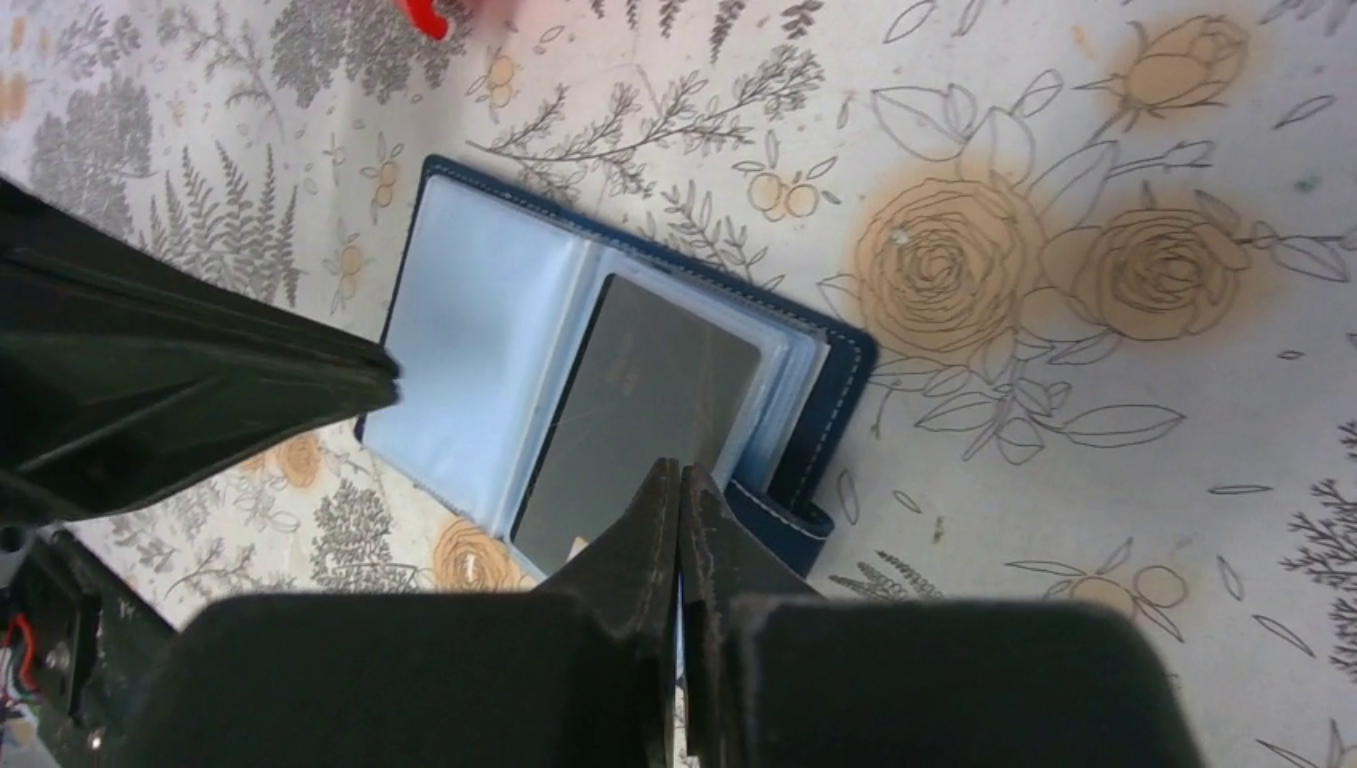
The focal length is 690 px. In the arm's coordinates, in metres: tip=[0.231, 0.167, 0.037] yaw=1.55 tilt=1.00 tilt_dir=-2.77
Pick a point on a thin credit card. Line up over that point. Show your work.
Thin credit card: pixel (661, 376)
Where the gripper would land: (750, 464)
Offset right in the picture ~ -0.018 m
Offset up in the picture ~ 0.023 m
Picture right, in the arm's axes = (cos(yaw), sin(yaw)) = (cos(1.55), sin(1.55)) = (0.021, 1.000)
Picture up, in the arm's axes = (-sin(yaw), cos(yaw)) = (-1.000, 0.021)
Move = offset right * picture right + offset up * picture up = -0.018 * (0.021, 1.000) + 0.023 * (-1.000, 0.021) = (-0.023, -0.018) m
Goal = tip + move = (0.231, 0.167) + (-0.023, -0.018) = (0.208, 0.149) m
Length of the move = sqrt((-0.023)**2 + (-0.018)**2) = 0.029 m
Lined up before moving (within 0.02 m)? 0.029 >= 0.02, so no
